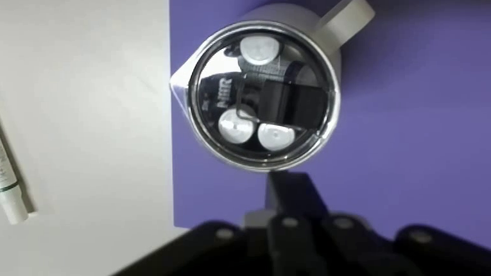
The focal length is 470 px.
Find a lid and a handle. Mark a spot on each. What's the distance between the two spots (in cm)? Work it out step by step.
Lid: at (262, 91), depth ≈ 25.6 cm
Handle: at (350, 15), depth ≈ 24.3 cm
Offset across the image ≈ 5.8 cm
Depth offset = 25.6 - 24.3 = 1.3 cm
Straight-line distance = √(offset across the image² + depth offset²) = √(5.8² + 1.3²) = 5.9 cm
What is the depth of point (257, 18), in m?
0.26
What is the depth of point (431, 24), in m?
0.31
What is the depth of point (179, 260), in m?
0.11
